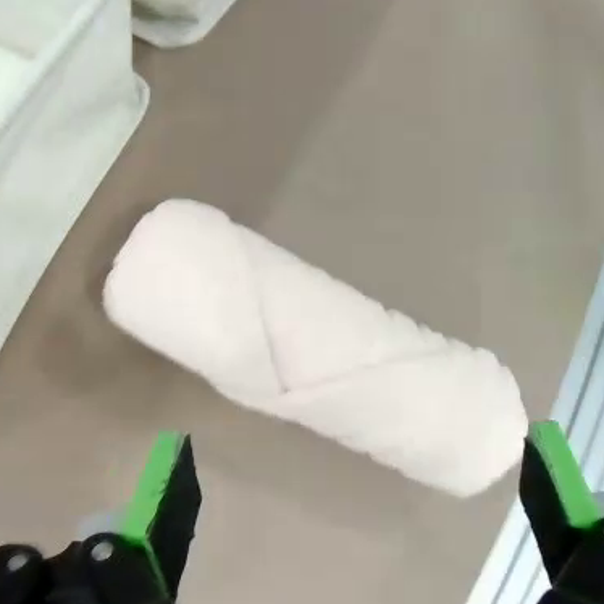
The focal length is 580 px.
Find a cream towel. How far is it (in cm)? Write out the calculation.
Position in the image: (312, 351)
Endpoints: (285, 420), (354, 288)
Size in the image = sqrt((354 - 285)^2 + (420 - 288)^2) = 149 px
Physical size: about 7.1 cm
Distance = focal length * physical size / size in the image = 580 * 7.1 / 149 = 27.6 cm
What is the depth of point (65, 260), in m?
0.299
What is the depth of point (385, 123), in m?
0.360
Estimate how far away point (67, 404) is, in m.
0.284
